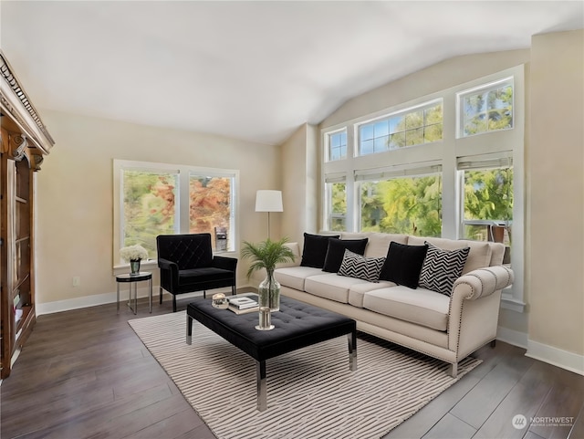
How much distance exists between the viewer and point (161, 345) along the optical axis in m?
2.99

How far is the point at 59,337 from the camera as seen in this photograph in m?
3.18

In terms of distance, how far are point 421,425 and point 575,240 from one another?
197 centimetres

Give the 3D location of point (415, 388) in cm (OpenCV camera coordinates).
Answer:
(86, 118, 227)

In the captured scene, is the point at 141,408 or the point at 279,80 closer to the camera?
the point at 141,408

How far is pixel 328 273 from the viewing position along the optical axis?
156 inches

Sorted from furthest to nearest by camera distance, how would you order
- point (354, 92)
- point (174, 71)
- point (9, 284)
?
point (354, 92), point (174, 71), point (9, 284)

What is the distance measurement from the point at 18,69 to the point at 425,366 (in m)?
4.69

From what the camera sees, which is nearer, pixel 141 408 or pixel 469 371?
pixel 141 408

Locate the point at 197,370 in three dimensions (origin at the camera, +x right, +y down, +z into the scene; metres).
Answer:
(-0.74, 1.17, 2.53)

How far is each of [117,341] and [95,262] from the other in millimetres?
1620

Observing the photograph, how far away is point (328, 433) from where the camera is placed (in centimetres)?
181

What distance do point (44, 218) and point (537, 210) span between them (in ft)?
17.2

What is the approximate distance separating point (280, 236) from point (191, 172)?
6.30 ft

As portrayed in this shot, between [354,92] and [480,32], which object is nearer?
[480,32]

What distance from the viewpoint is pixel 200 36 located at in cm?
312

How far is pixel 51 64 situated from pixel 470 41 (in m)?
4.17

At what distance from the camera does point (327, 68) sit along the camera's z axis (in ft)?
12.6

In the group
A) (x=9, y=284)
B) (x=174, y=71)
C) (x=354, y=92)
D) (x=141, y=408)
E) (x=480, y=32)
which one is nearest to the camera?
(x=141, y=408)

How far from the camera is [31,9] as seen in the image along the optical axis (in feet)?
8.63

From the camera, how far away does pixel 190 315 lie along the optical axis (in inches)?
118

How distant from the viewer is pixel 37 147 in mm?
3029

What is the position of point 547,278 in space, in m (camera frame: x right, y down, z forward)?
(2.17, 0.50, 2.76)
